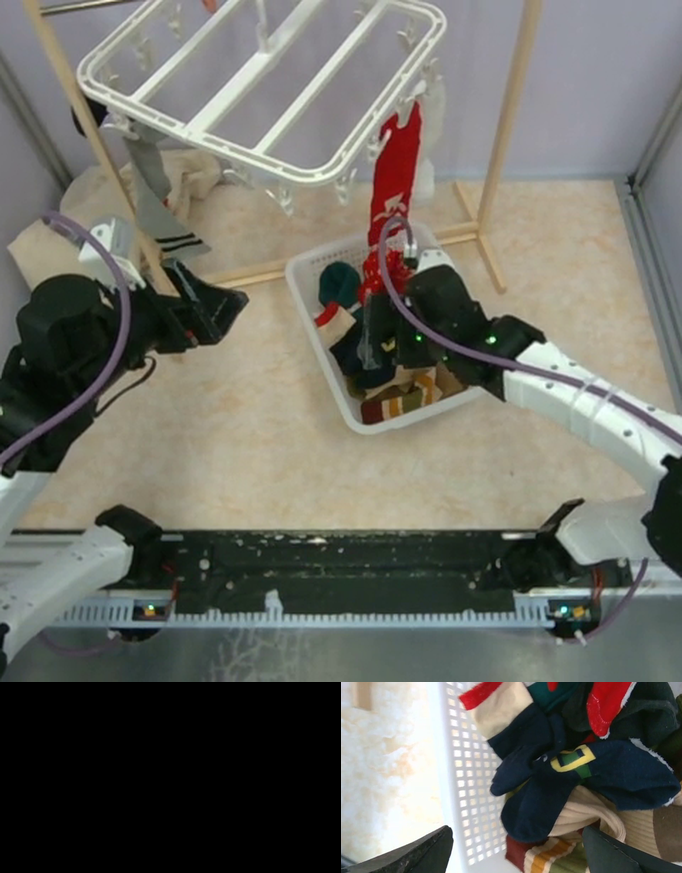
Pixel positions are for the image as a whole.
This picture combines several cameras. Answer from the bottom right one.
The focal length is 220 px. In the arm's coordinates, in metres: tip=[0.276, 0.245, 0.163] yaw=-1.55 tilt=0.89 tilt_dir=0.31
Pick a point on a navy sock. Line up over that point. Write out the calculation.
Navy sock: pixel (548, 783)
Spot straight below the gripper: (541, 819)
Error right in the picture: about 0.004 m
Error up in the picture: about 0.034 m
Picture right, in the arm's axes = (cos(yaw), sin(yaw)) = (cos(-1.55), sin(-1.55)) = (0.021, -1.000)
Picture up, in the arm's axes = (-sin(yaw), cos(yaw)) = (1.000, 0.021)
Move = error right * picture right + error up * picture up = 0.004 * (0.021, -1.000) + 0.034 * (1.000, 0.021) = (0.034, -0.003) m
New position = tip + move = (0.276, 0.245) + (0.034, -0.003) = (0.310, 0.242) m
Length of the move = sqrt(0.034^2 + (-0.003)^2) = 0.034 m
Lined up before the move (within 0.02 m)? 0.034 >= 0.02, so no
